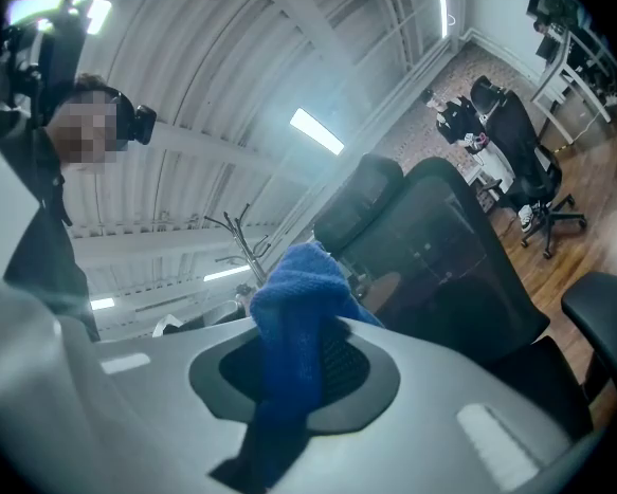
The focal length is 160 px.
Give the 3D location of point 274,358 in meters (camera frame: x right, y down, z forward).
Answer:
(-0.019, 0.066, 0.084)

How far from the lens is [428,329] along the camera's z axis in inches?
12.80

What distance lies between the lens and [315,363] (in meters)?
0.084

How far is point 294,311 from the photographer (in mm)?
90

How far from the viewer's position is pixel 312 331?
0.295ft

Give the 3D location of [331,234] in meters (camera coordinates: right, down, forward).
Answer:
(0.077, -0.041, 0.520)

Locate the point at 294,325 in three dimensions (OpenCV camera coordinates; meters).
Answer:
(-0.008, 0.046, 0.089)

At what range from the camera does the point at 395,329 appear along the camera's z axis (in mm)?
385

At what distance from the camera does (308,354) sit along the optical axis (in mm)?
84

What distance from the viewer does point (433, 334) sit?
31.3cm

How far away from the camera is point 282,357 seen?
83 mm

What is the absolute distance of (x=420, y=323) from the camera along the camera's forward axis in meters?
0.341
